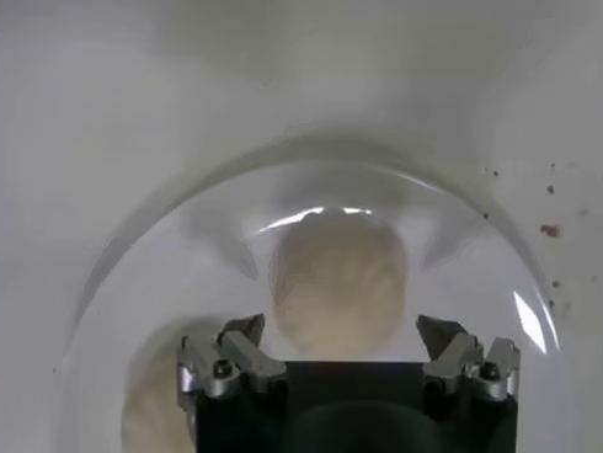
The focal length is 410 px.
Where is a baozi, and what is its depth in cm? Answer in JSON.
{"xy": [337, 283], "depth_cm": 26.1}
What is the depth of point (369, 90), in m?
0.274
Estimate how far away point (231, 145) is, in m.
0.261
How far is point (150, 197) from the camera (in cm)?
25.5
